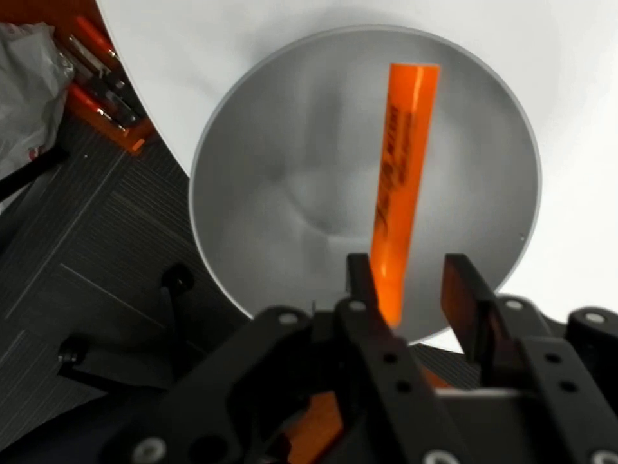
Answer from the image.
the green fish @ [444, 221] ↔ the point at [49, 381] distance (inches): Can't see any green fish.
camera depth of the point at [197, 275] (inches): 49.7
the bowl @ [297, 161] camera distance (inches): 11.2
